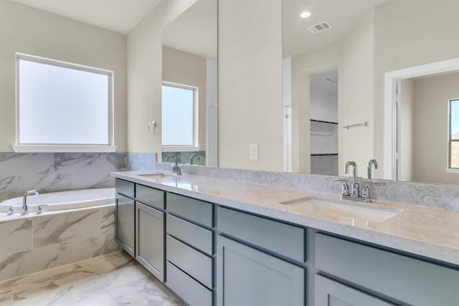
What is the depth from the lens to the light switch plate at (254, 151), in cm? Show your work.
Edge pixels: (253, 143), (253, 160)
Physical size parallel to the image plane ≈ 12.6 cm
Size in pixels = 160 - 143 = 17 px
Focal length ≈ 250 px
Depth = focal length * physical size / size in pixels = 250 * 12.6 / 17 = 185.3 cm
